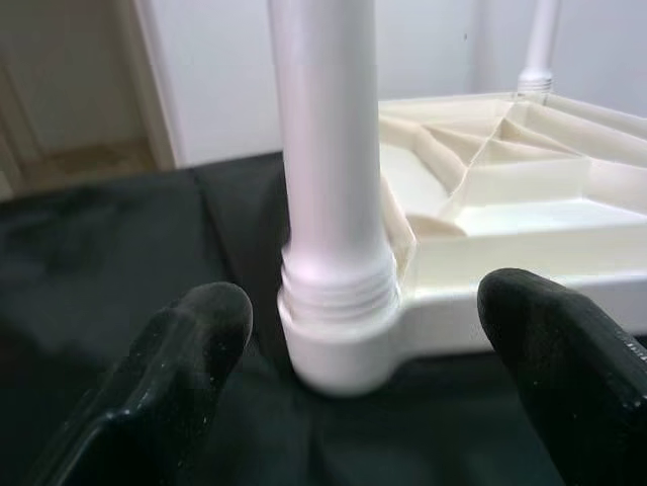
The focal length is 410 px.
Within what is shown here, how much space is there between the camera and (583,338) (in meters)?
0.07

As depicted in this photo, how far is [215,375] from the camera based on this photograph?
0.08 m

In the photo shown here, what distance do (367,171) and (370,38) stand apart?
0.05 m

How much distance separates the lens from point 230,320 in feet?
0.29

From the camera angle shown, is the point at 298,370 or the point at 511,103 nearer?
the point at 298,370

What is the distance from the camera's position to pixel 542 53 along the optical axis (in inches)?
21.78

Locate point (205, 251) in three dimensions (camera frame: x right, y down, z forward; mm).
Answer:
(-96, 7, 326)

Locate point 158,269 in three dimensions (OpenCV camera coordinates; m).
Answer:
(-0.127, 0.020, 0.311)

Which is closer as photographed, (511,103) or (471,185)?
(471,185)

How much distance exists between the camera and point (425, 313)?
0.677 ft

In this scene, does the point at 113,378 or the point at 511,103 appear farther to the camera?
the point at 511,103

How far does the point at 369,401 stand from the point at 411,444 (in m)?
0.03

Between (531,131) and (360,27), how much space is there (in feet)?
1.22

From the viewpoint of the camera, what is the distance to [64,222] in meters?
0.41

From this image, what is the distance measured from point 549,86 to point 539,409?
587 mm

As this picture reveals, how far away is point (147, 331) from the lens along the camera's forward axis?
0.07 metres

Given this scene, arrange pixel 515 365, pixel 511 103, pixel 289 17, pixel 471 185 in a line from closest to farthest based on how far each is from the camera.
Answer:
pixel 515 365 < pixel 289 17 < pixel 471 185 < pixel 511 103

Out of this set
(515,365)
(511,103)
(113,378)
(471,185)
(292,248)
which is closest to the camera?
(113,378)

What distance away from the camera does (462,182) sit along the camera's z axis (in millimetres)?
351

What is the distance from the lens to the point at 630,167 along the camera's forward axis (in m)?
0.32

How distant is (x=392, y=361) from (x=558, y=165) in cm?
25.0

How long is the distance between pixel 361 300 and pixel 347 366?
0.03 m

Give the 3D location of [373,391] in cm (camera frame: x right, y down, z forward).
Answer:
(2.2, 7.0, 19.7)
